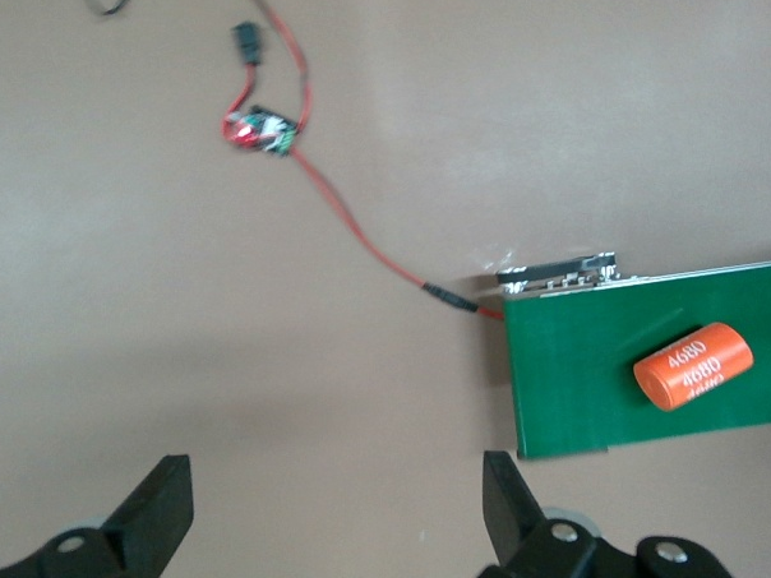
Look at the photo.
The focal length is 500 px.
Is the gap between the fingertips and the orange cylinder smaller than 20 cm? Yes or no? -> No
